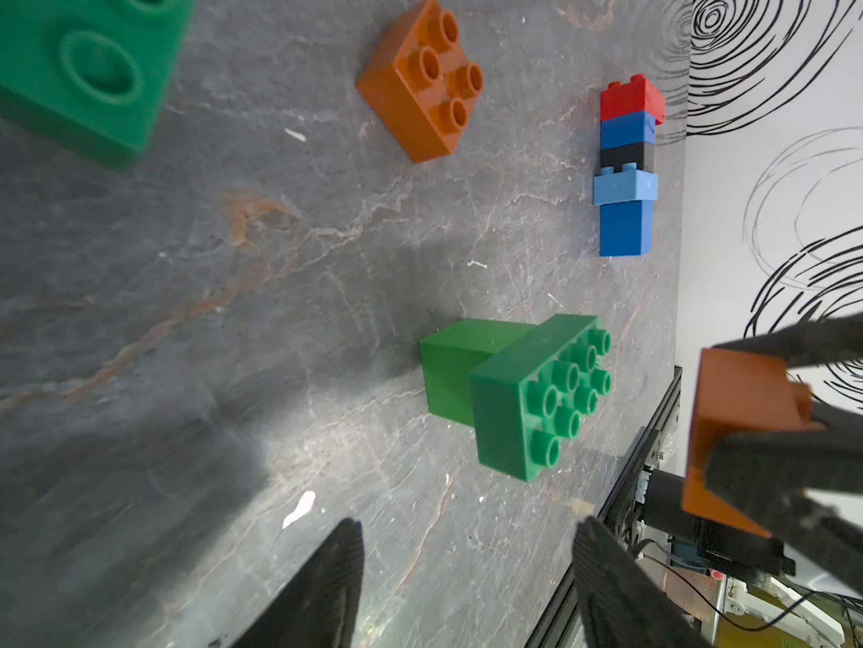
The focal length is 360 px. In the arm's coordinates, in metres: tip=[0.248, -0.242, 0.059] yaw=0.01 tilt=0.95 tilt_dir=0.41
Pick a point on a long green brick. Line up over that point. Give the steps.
Long green brick: pixel (68, 66)
Going straight down, the gripper lands at: (349, 469)
Offset right in the image ≈ -0.059 m
Offset up in the image ≈ 0.093 m
Image right, in the arm's axes = (cos(yaw), sin(yaw)) = (cos(0.01), sin(0.01)) = (1.000, 0.010)
Image up, in the arm's axes = (-sin(yaw), cos(yaw)) = (-0.010, 1.000)
Move = offset right × image right + offset up × image up = -0.059 × (1.000, 0.010) + 0.093 × (-0.010, 1.000) = (-0.060, 0.092) m
Target = tip + move = (0.248, -0.242) + (-0.060, 0.092) = (0.188, -0.150) m
Distance to move = √((-0.060)² + 0.092²) = 0.110 m
Already lined up (within 0.02 m)? 0.110 ≥ 0.02, so no
